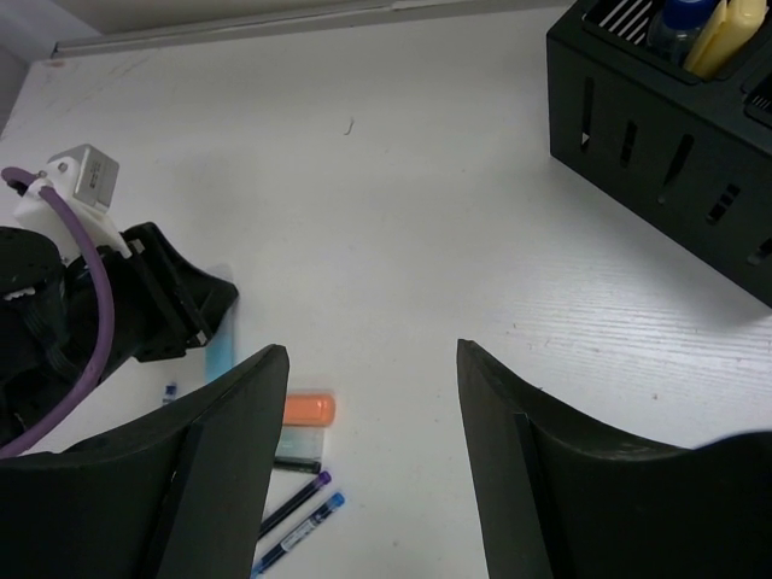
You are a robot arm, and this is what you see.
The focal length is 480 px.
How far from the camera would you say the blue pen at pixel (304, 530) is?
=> 35.1 centimeters
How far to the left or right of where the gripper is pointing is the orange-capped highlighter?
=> 5.9 centimeters left
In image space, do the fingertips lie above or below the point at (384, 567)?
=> above
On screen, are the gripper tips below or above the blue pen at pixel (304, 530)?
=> above
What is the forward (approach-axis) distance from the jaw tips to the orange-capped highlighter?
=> 8.7 centimeters
